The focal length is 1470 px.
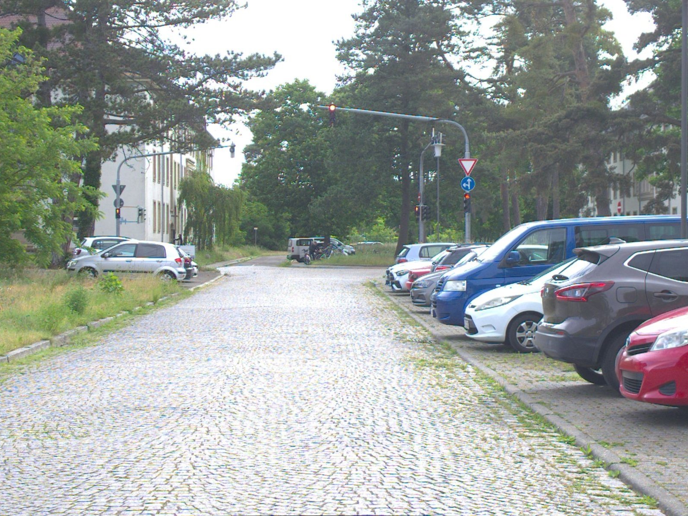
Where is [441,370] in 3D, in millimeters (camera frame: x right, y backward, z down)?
(1233, -18586, 1412)

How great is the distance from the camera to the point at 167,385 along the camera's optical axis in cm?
1553

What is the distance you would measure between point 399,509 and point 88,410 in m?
5.51

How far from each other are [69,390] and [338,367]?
383cm

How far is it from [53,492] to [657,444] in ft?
16.5

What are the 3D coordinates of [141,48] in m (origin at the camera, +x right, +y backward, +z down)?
(-9.04, -65.67, -9.31)

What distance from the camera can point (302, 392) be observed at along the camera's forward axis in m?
14.6

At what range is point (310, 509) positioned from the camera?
8373mm

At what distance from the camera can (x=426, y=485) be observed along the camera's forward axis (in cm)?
936

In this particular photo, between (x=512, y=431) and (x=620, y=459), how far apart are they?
176 cm

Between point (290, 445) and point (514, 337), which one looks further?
point (514, 337)

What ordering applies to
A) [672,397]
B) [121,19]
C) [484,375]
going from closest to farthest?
[672,397] → [484,375] → [121,19]

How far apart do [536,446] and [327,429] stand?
66.9 inches

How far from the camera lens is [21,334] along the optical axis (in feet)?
71.8

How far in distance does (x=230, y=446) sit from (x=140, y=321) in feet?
58.7

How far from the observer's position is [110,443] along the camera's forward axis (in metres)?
11.2

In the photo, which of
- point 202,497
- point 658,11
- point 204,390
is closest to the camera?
point 202,497

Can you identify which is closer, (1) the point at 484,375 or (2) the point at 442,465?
(2) the point at 442,465

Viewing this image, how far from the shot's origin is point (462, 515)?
327 inches

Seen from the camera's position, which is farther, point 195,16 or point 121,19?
point 195,16

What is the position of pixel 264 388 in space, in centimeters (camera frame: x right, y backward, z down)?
(-82, -1503, 133)

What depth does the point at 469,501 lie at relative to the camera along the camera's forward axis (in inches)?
346

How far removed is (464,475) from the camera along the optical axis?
9760mm
